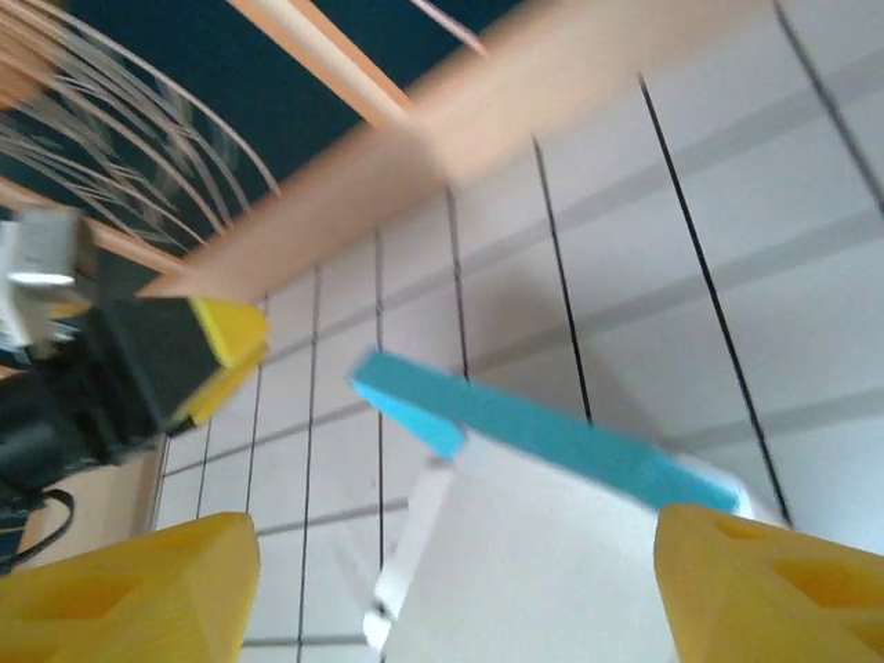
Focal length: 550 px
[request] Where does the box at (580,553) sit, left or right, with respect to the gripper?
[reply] Right.
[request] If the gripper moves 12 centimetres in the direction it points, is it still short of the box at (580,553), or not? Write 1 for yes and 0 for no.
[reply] 1
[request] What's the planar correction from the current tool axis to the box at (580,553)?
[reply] Right 8.8 centimetres and down 21.1 centimetres.
